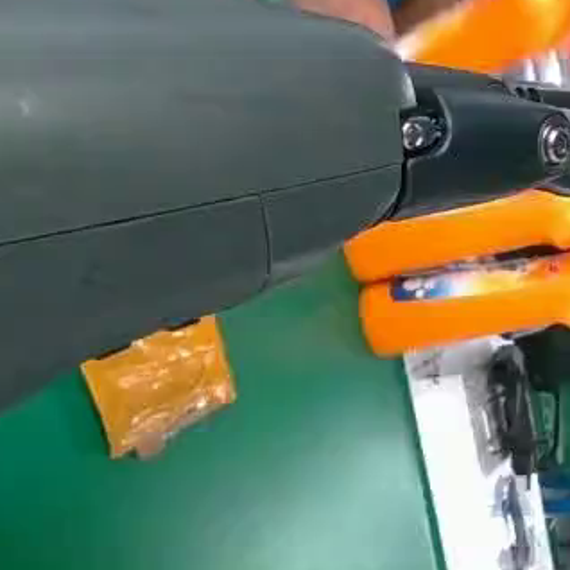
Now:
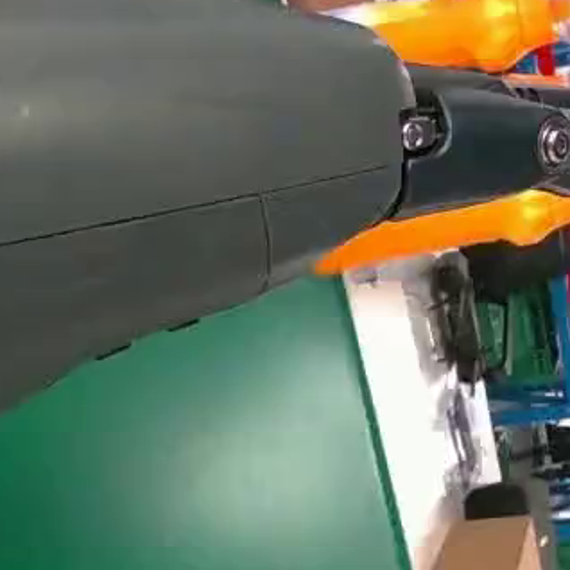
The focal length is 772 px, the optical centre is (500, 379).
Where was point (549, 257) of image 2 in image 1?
out of view
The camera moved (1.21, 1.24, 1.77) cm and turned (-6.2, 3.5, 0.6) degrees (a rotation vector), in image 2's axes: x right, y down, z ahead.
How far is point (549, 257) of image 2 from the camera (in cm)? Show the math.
Match in image 1: out of view, so can't triangulate
Depth ≈ 225.6 cm
